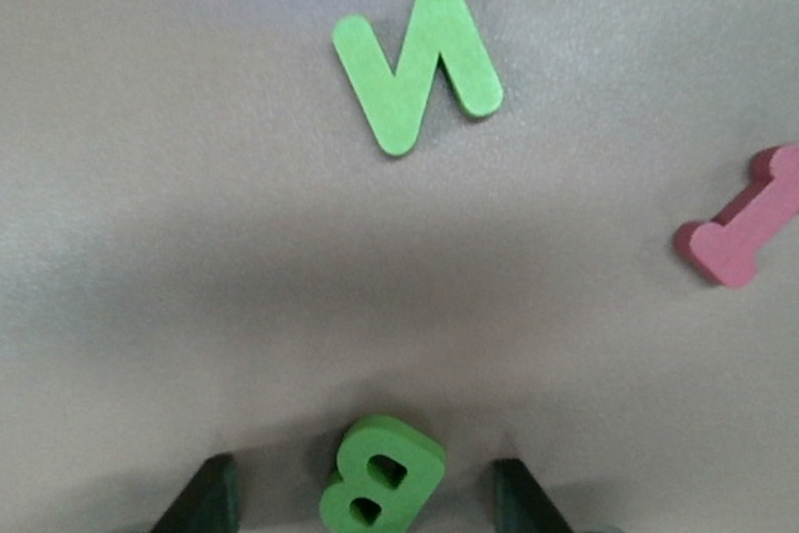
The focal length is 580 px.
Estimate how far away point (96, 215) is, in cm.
13.9
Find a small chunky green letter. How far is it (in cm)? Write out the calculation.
Position in the image: (391, 467)
Endpoints: (336, 457), (419, 509)
Size in pixels = √((419 - 336)² + (509 - 457)²) = 98 px
Actual size ≈ 2.4 cm
Distance from the camera = focal length · actual size / size in pixels = 580 · 2.4 / 98 = 14.2 cm
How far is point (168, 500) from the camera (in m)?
0.150
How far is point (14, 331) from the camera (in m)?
0.144
